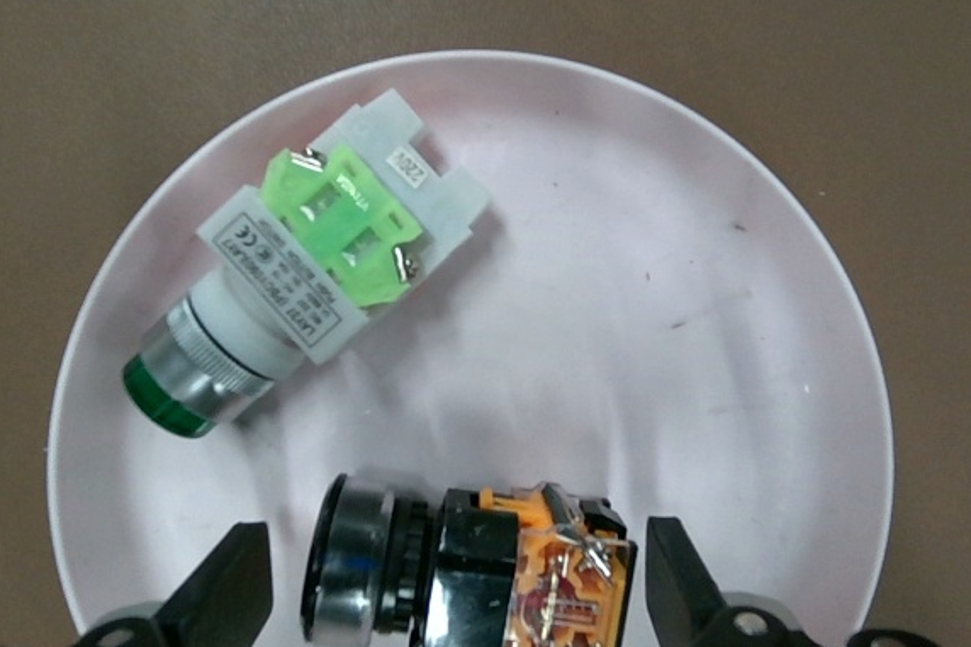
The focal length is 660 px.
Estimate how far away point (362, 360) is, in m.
0.160
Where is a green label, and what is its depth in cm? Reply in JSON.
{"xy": [321, 253], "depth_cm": 13.1}
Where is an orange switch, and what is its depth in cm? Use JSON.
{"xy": [479, 578], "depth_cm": 13.5}
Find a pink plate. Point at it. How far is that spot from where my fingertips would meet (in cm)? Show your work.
Where the fingertips would meet: at (461, 536), depth ~ 16.4 cm
Pink plate: at (683, 299), depth ~ 16.1 cm
Ahead = object depth - fingertip depth = 16.1 - 16.4 = -0.3 cm
Right of the fingertips ~ 5.4 cm
Down from the fingertips ~ -5.9 cm
Total distance = sqrt(ahead**2 + right**2 + down**2) = sqrt((-0.3)**2 + 5.4**2 + (-5.9)**2) = 8.0 cm
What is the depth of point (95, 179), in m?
0.160
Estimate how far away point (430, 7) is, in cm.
16.1
